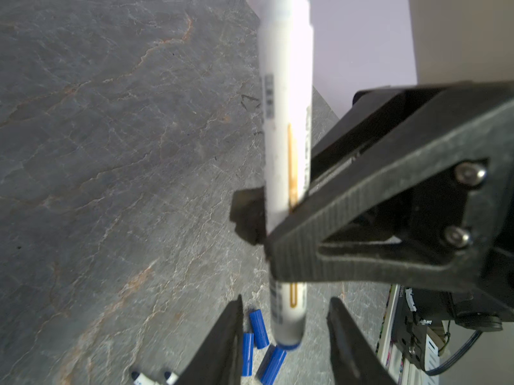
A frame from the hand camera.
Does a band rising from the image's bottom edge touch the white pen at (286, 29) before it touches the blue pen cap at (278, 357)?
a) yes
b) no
b
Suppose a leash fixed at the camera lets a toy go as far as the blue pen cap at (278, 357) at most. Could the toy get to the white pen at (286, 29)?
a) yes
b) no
a
